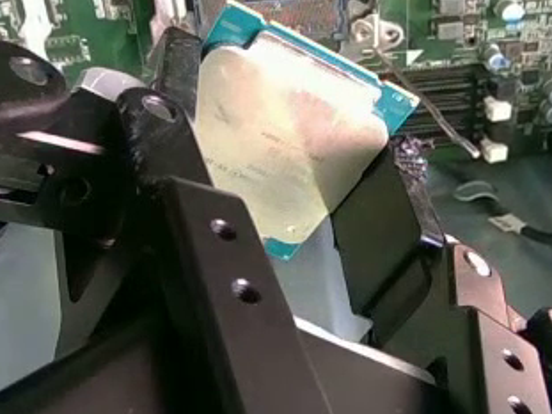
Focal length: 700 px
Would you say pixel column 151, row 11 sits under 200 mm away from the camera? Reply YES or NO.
NO
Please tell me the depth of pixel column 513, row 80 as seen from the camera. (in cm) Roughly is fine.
28 cm
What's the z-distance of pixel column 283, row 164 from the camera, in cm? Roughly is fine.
15 cm
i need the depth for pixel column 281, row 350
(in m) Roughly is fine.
0.08 m
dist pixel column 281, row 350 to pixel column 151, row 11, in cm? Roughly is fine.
22 cm
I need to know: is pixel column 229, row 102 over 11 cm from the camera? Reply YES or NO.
YES
